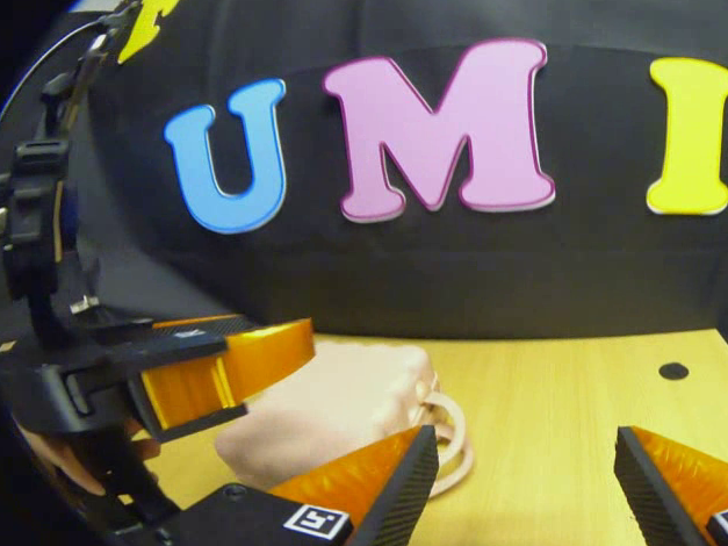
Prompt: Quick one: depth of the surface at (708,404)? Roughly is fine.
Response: In this image, the depth of the surface at (708,404) is roughly 35 cm.

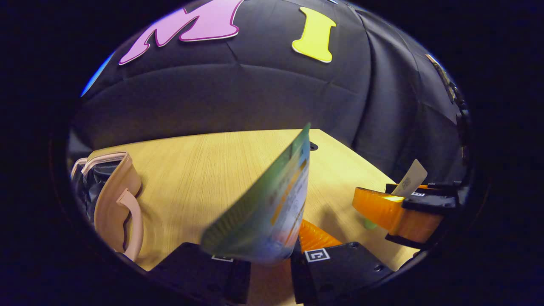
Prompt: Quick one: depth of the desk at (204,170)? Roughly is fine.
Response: In this image, the depth of the desk at (204,170) is roughly 25 cm.

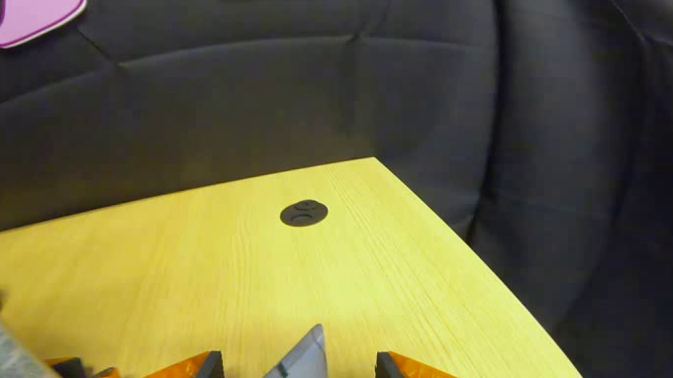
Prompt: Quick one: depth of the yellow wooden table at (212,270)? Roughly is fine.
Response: In this image, the depth of the yellow wooden table at (212,270) is roughly 27 cm.

